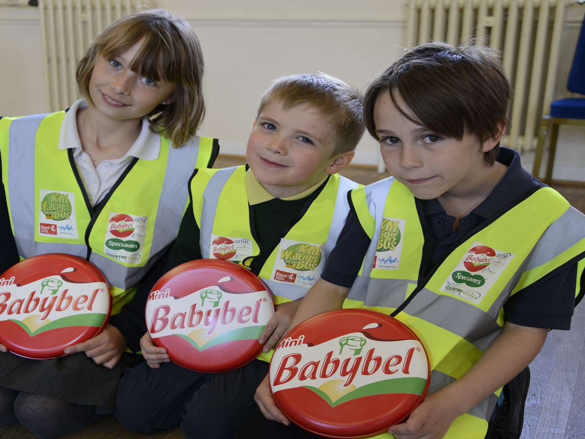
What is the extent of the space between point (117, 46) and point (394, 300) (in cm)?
85

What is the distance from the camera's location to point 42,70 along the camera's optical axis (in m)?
5.29

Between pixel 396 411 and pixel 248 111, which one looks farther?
pixel 248 111

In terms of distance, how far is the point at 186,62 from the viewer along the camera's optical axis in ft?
4.96

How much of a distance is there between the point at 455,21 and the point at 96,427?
353cm

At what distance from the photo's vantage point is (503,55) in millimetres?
4043

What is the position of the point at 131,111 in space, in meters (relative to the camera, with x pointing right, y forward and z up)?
(-0.38, 1.49, 0.26)

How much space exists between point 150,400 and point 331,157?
0.65 meters

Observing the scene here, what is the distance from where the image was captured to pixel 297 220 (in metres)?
1.40

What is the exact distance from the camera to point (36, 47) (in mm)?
5251

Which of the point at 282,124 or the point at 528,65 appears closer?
the point at 282,124

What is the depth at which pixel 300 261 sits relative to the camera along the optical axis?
1410mm

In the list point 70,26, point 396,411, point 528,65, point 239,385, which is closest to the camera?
point 396,411

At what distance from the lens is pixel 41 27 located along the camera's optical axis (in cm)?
506

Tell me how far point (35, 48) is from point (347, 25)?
269cm

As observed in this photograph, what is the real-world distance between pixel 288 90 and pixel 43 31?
439cm

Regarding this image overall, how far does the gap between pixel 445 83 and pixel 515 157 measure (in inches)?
8.8

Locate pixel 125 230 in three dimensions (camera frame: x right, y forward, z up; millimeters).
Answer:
(-399, 1496, -27)

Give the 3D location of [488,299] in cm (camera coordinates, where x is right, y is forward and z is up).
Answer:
(35, 116, -14)

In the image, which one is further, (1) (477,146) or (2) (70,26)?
(2) (70,26)

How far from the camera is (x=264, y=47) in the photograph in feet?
15.1

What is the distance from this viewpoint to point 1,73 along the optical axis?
5365mm

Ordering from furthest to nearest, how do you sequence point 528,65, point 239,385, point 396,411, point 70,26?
point 70,26
point 528,65
point 239,385
point 396,411
